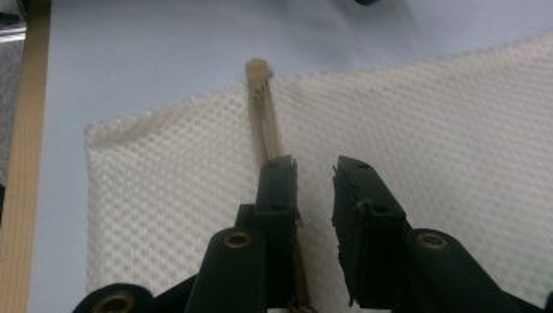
* **the zipper strip at (261, 109) distance to camera:** 15 cm.
* **point (75, 162) distance to camera:** 15 cm.
* **point (240, 24) distance to camera:** 18 cm.
* **point (202, 288) distance to camera:** 6 cm.
* **point (448, 80) distance to camera:** 16 cm.
* **point (496, 64) distance to camera:** 16 cm.
